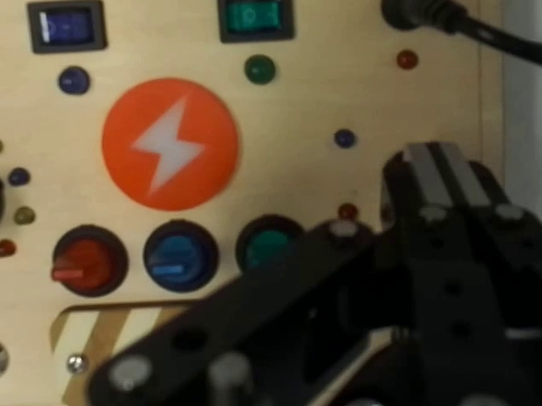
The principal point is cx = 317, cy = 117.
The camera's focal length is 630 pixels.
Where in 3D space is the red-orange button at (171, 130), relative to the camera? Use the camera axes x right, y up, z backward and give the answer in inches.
[-1.7, -0.2, -7.5]
